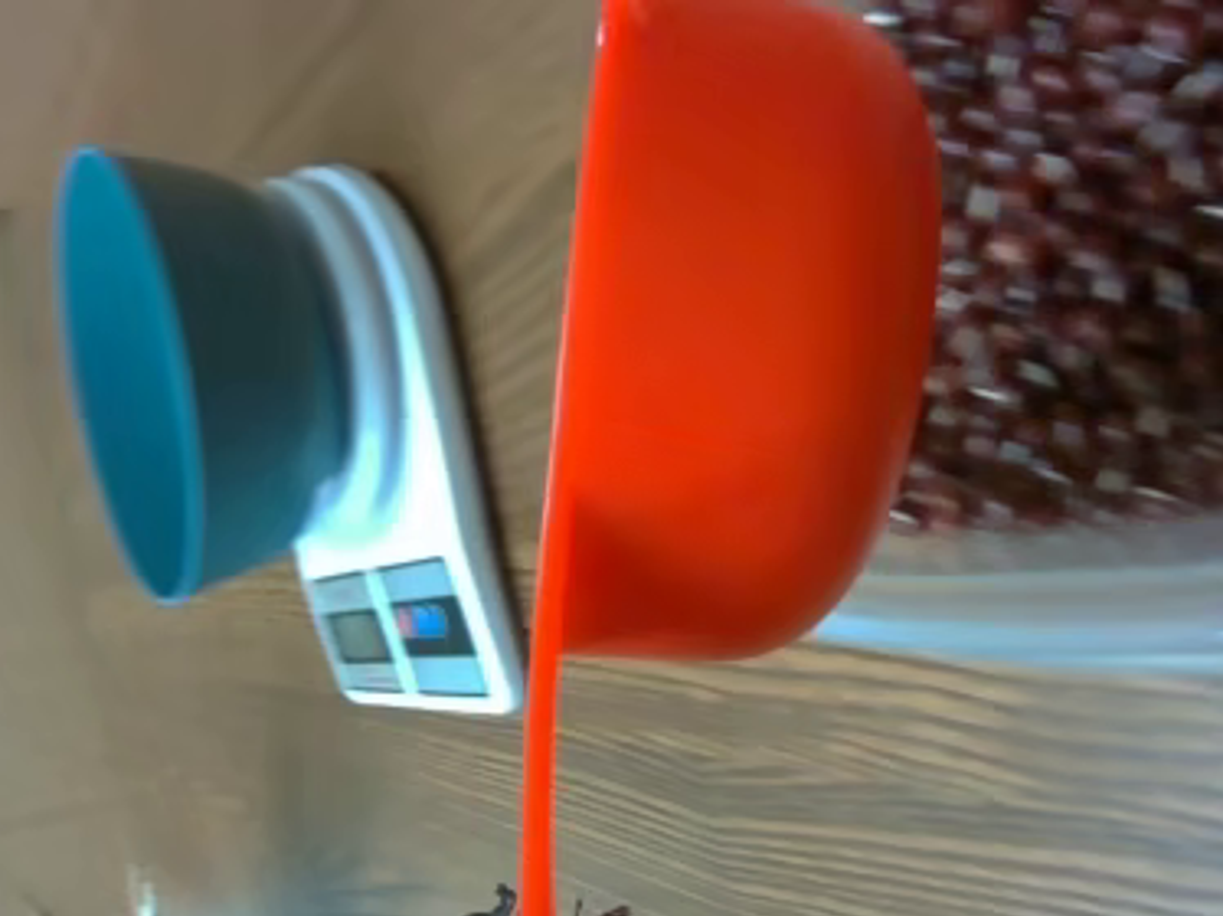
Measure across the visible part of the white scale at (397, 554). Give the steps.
Physical span ≈ 21.3 cm
Opposite edges: (309, 168), (432, 707)
Apparent span = √((432 - 309)² + (707 - 168)²) = 553 px
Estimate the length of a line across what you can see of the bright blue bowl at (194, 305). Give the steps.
Physical span ≈ 13.6 cm
Opposite edges: (165, 165), (245, 566)
Apparent span = √((245 - 165)² + (566 - 165)²) = 409 px
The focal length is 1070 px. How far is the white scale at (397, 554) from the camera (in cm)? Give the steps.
Depth = focal length · physical span / apparent span = 1070 · 21.3 / 553 = 41.2 cm
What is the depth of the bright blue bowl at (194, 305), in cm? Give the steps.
Depth = focal length · physical span / apparent span = 1070 · 13.6 / 409 = 35.6 cm
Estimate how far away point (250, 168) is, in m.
0.522
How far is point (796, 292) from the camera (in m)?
0.090
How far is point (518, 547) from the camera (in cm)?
38.5
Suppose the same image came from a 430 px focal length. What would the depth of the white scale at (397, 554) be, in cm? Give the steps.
Depth = focal length · physical span / apparent span = 430 · 21.3 / 553 = 16.6 cm
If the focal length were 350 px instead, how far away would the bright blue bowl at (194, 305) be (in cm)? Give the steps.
Depth = focal length · physical span / apparent span = 350 · 13.6 / 409 = 11.6 cm
